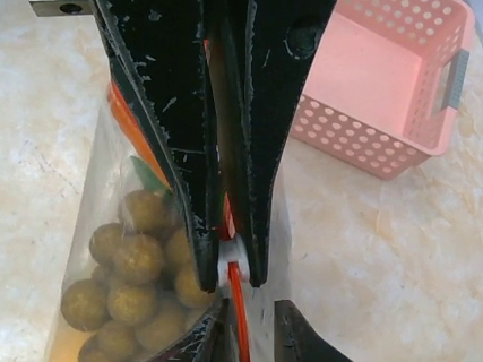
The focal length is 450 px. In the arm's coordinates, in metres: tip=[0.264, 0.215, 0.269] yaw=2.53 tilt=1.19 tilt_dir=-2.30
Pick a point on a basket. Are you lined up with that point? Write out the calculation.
Basket: pixel (381, 95)
Spot straight below the gripper: (170, 355)
Offset right in the image ≈ 0.224 m
Offset up in the image ≈ 0.304 m
Image right, in the arm's axes = (cos(yaw), sin(yaw)) = (cos(2.53), sin(2.53)) = (-0.819, 0.574)
Image up, in the arm's axes = (-sin(yaw), cos(yaw)) = (-0.574, -0.819)
Move = offset right × image right + offset up × image up = 0.224 × (-0.819, 0.574) + 0.304 × (-0.574, -0.819) = (-0.358, -0.120) m
Goal = tip + move = (0.264, 0.215) + (-0.358, -0.120) = (-0.094, 0.095) m
Distance to move = √((-0.358)² + (-0.120)²) = 0.378 m
Lined up (within 0.02 m)? 0.378 ≥ 0.02, so no
